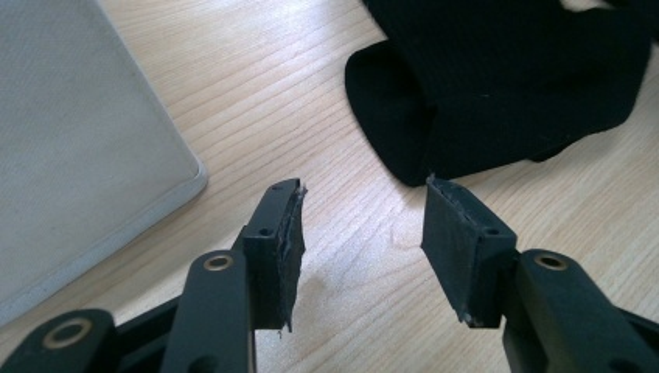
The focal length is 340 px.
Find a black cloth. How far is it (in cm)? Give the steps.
Position in the image: (498, 78)
Opposite edges: (347, 93), (636, 93)
Span in the image = 636 - 347 = 289 px
True span ≈ 15.5 cm
Distance = focal length * true span / span in the image = 340 * 15.5 / 289 = 18.2 cm
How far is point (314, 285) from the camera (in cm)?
13.1
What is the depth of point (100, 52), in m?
0.09
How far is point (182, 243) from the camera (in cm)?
14.0
